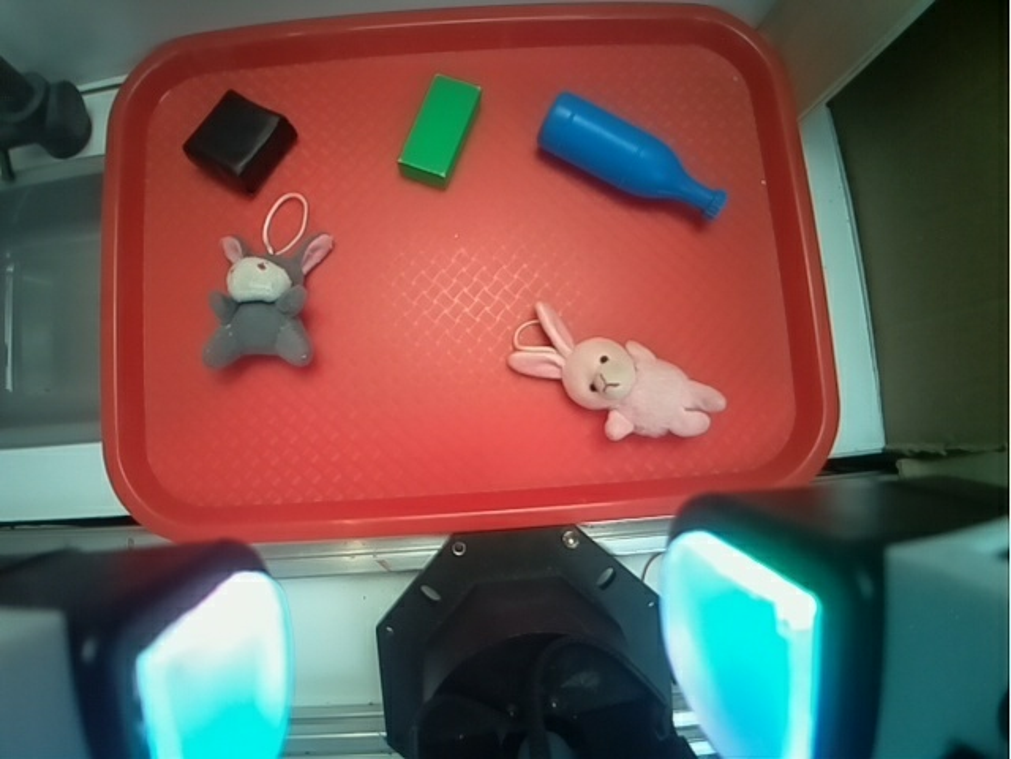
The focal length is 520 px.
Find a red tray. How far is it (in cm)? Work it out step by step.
Position in the image: (473, 490)
Opposite edges: (103, 293), (816, 247)
Size in pixels = sqrt((816 - 103)**2 + (293 - 247)**2) = 714 px
Actual size ~ 42.0 cm
Distance = focal length * actual size / size in pixels = 520 * 42.0 / 714 = 30.6 cm
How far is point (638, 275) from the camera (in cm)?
30.9
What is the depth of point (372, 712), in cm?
29.0
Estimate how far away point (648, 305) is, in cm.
30.7
